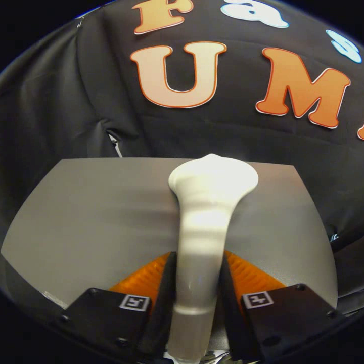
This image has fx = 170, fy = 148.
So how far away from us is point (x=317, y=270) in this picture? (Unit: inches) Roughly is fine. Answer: 5
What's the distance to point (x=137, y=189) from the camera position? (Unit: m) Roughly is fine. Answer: 0.24
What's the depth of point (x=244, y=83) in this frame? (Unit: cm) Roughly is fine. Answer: 45
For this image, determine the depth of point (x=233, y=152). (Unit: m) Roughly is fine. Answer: 0.66
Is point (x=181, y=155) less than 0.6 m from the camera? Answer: no
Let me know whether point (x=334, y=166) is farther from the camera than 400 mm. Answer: yes
